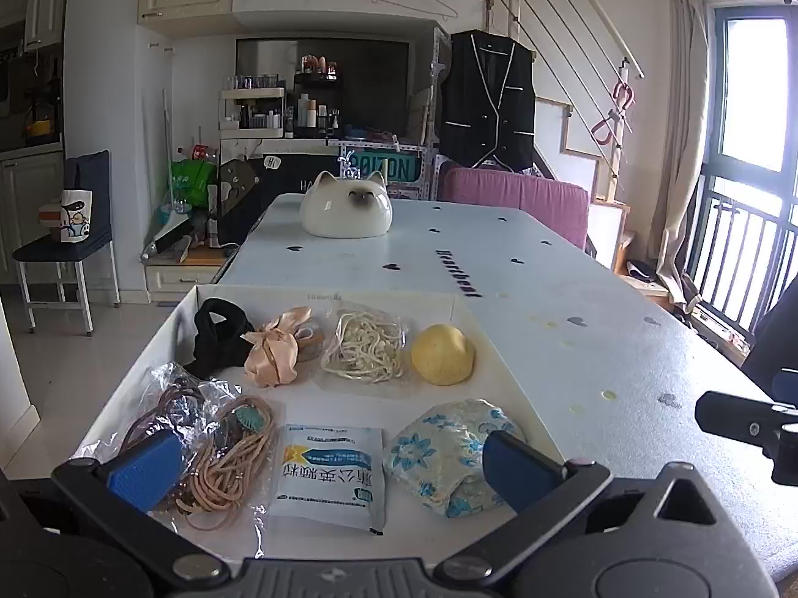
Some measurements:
If the yellow ball and the peach fabric scrunchie traded places in a tray, with the yellow ball moving to where the peach fabric scrunchie is, which way in the image would the yellow ball move, left or right?
left
Flicking between left and right images of a stereo camera here, which would appear to jump more: the peach fabric scrunchie or the white cat-shaped ceramic?
the peach fabric scrunchie
Would nudging the camera rightward bring the peach fabric scrunchie closer to the middle of the view?
no
If the true camera distance of the white cat-shaped ceramic were mistakenly recorded as the distance of the blue floral pouch, would the recorded value for the blue floral pouch be too high or too low?
too high
Once the picture is rotated 180 degrees, which would have the larger top-origin y pixel value, the blue floral pouch or the peach fabric scrunchie?
the peach fabric scrunchie
